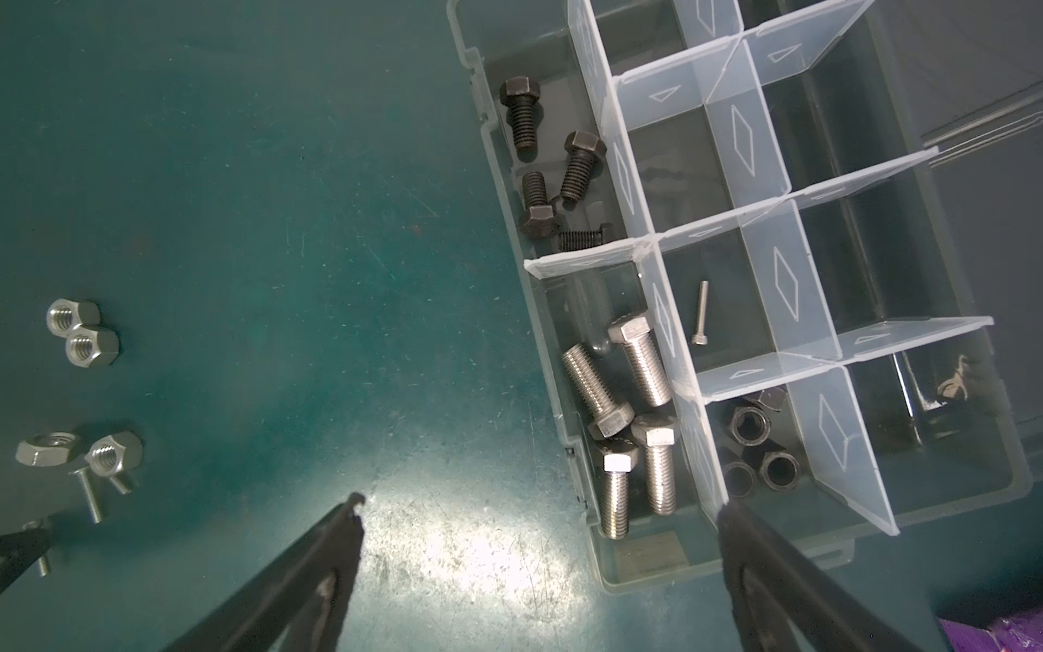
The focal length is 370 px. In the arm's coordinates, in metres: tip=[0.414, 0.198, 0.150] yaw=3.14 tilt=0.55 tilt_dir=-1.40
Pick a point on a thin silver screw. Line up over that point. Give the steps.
Thin silver screw: pixel (704, 286)
Going straight down, the gripper lands at: (552, 418)
Gap right in the picture ≈ 0.091 m
Gap up in the picture ≈ 0.074 m
Picture right, in the arm's axes = (cos(yaw), sin(yaw)) = (cos(3.14), sin(3.14)) = (-1.000, 0.002)
Picture up, in the arm's axes = (-sin(yaw), cos(yaw)) = (-0.002, -1.000)
Move = gap right × picture right + gap up × picture up = 0.091 × (-1.000, 0.002) + 0.074 × (-0.002, -1.000) = (-0.091, -0.074) m
Goal = tip + move = (0.414, 0.198) + (-0.091, -0.074) = (0.323, 0.124) m
Length of the move = √((-0.091)² + (-0.074)²) = 0.117 m
Lined up already (within 0.02 m)? 0.117 ≥ 0.02, so no
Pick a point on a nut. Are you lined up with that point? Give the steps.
Nut: pixel (99, 347)
Going straight down, the gripper lands at: (552, 418)
Gap right in the picture ≈ -0.306 m
Gap up in the picture ≈ 0.043 m
Picture right, in the arm's axes = (cos(yaw), sin(yaw)) = (cos(3.14), sin(3.14)) = (-1.000, 0.002)
Picture up, in the arm's axes = (-sin(yaw), cos(yaw)) = (-0.002, -1.000)
Move = gap right × picture right + gap up × picture up = -0.306 × (-1.000, 0.002) + 0.043 × (-0.002, -1.000) = (0.306, -0.044) m
Goal = tip + move = (0.414, 0.198) + (0.306, -0.044) = (0.720, 0.154) m
Length of the move = √(0.306² + (-0.044)²) = 0.309 m
Lined up (within 0.02 m)? 0.309 ≥ 0.02, so no
